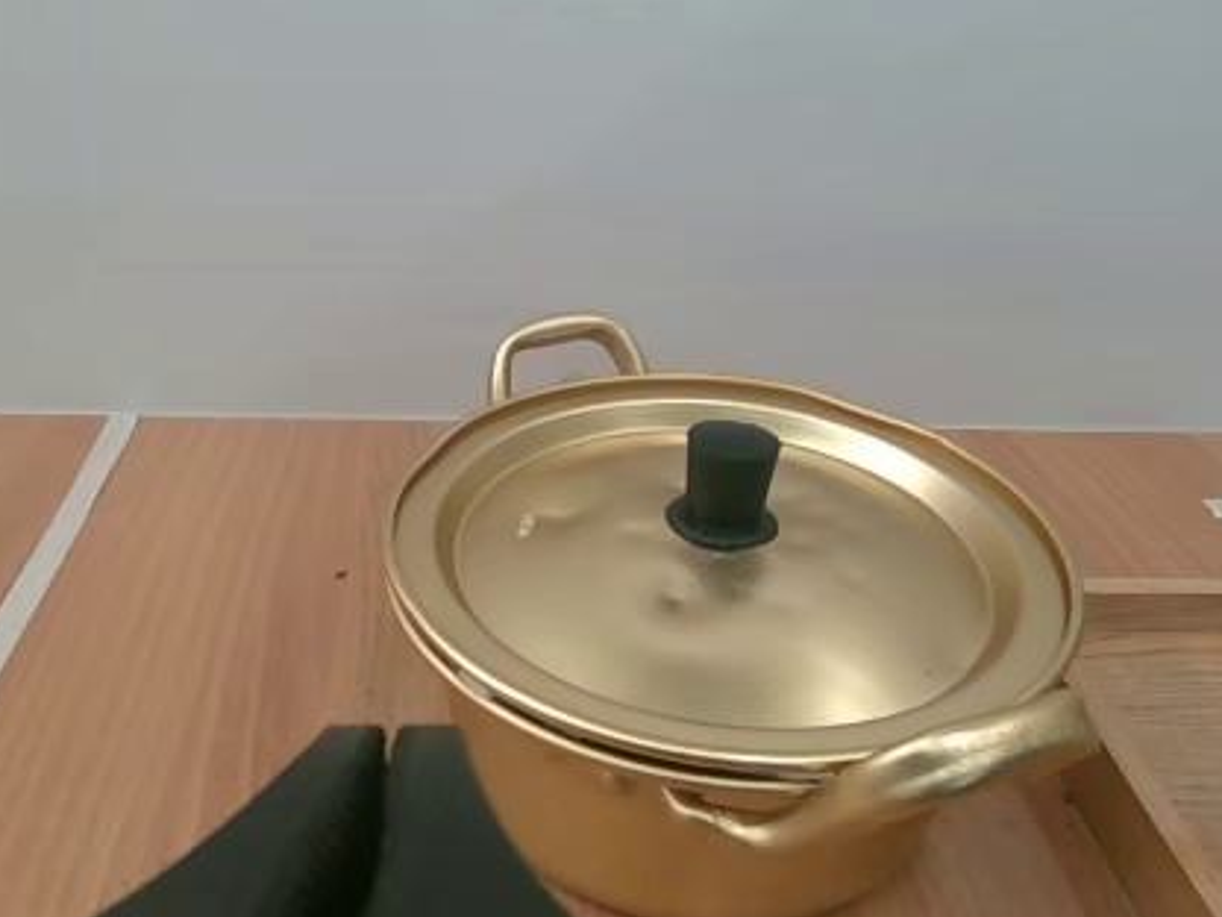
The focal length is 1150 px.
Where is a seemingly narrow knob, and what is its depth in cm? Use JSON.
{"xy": [724, 486], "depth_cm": 27.0}
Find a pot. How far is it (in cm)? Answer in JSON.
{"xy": [674, 850], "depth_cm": 24.5}
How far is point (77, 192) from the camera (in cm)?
44.0
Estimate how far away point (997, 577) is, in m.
0.28
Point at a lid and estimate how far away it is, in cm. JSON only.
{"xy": [821, 609], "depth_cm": 25.8}
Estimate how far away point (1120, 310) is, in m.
0.47
